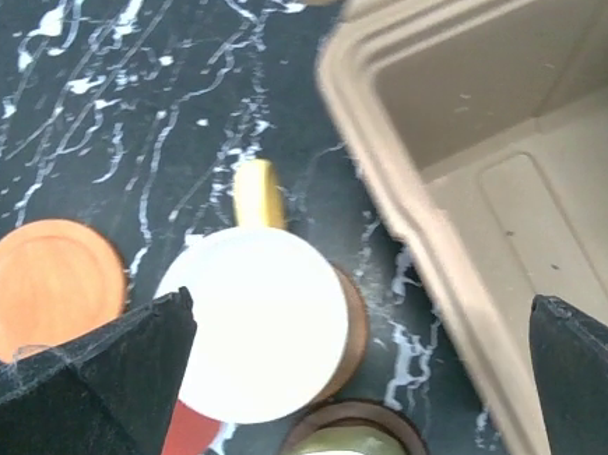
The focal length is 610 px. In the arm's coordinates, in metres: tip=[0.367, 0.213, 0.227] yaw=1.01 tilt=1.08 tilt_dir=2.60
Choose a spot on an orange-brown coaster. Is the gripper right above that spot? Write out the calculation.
Orange-brown coaster: at (52, 282)
Where the gripper would land: (382, 339)
Error right in the picture ~ -0.193 m
Error up in the picture ~ 0.033 m
Picture right, in the arm's axes = (cos(yaw), sin(yaw)) = (cos(1.01), sin(1.01)) = (0.532, 0.847)
Picture up, in the arm's axes = (-sin(yaw), cos(yaw)) = (-0.847, 0.532)
Move = error right * picture right + error up * picture up = -0.193 * (0.532, 0.847) + 0.033 * (-0.847, 0.532) = (-0.131, -0.146) m
Goal = tip + move = (0.367, 0.213) + (-0.131, -0.146) = (0.236, 0.067) m
Length of the move = sqrt((-0.131)**2 + (-0.146)**2) = 0.196 m
Lined up (within 0.02 m)? 0.196 >= 0.02, so no
